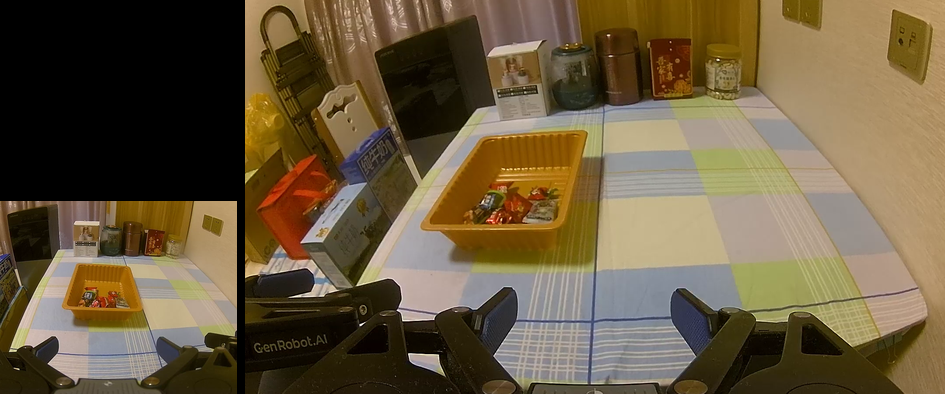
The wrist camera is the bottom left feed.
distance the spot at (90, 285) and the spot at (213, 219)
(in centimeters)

75.4 centimeters

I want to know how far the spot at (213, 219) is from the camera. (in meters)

0.631 meters

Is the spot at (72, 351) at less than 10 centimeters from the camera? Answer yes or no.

no

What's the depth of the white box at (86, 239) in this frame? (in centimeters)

72.6 centimeters

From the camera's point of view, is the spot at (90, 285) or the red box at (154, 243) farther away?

the red box at (154, 243)

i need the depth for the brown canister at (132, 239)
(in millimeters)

795 millimeters

